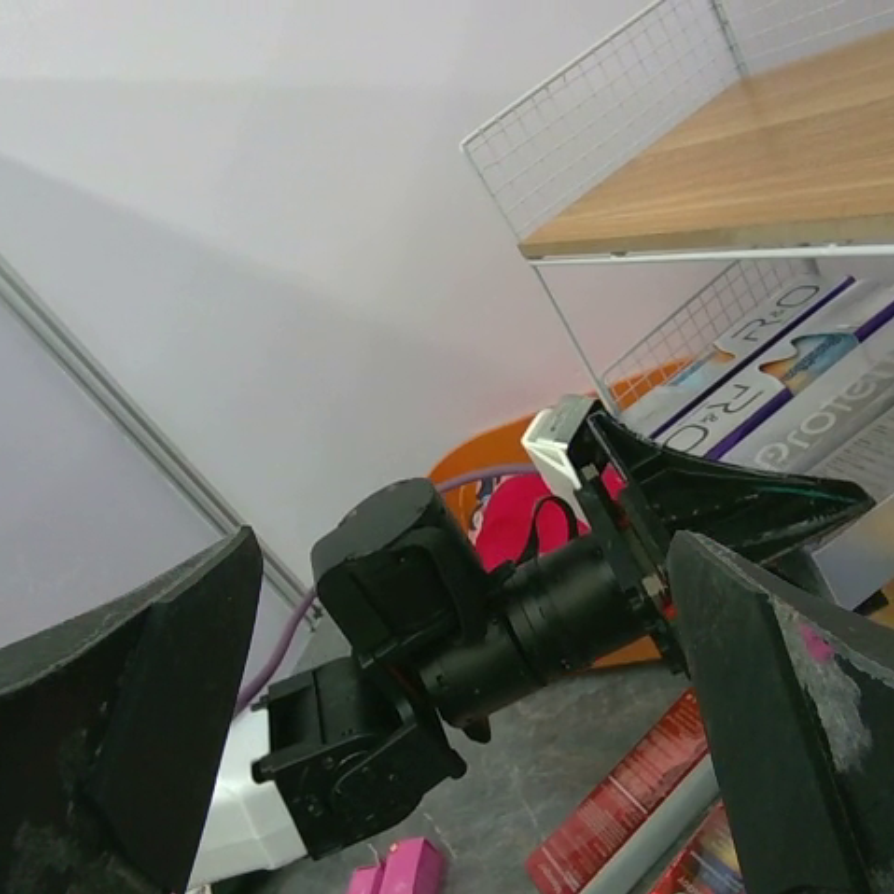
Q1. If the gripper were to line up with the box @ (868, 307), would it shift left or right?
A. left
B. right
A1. B

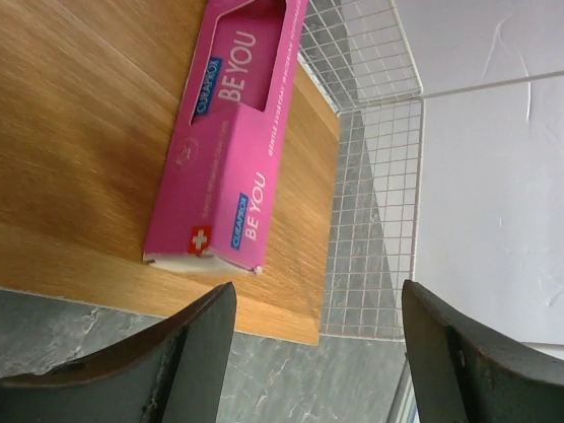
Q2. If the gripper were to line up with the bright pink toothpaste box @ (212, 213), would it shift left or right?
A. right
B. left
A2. B

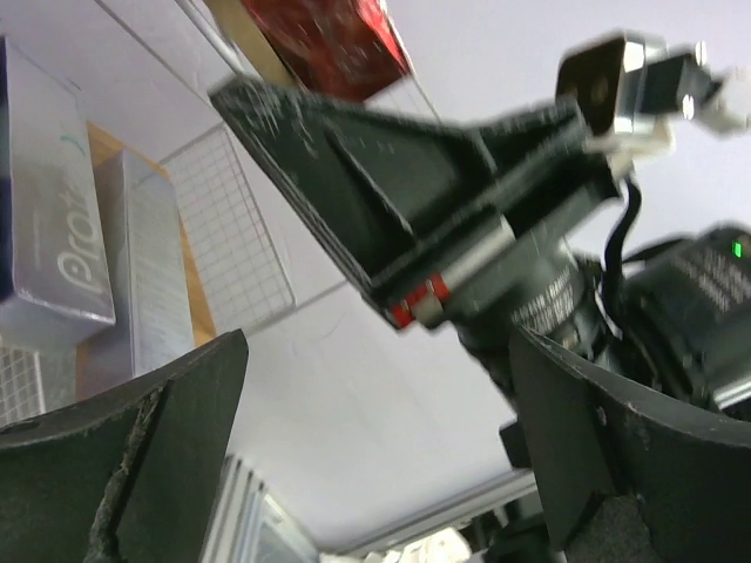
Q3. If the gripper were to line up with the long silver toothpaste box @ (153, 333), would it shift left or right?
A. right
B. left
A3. B

